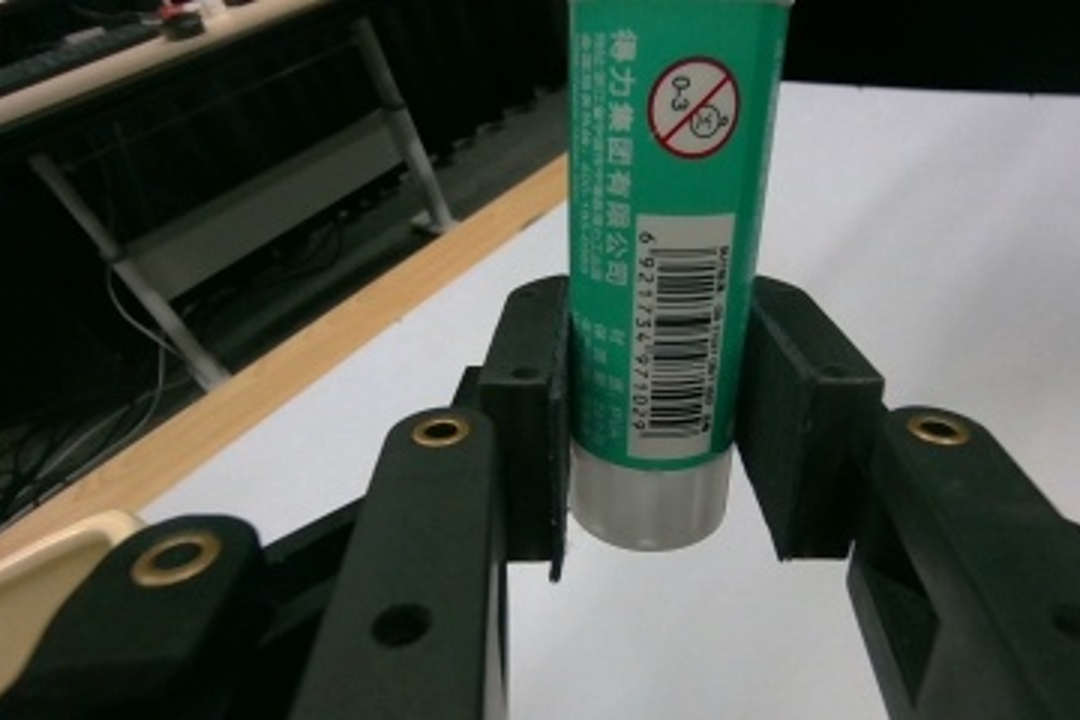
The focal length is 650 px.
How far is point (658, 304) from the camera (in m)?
0.087
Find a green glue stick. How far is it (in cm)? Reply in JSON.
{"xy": [673, 58], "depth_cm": 7.3}
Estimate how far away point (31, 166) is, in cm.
130.7
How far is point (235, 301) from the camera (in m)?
1.921
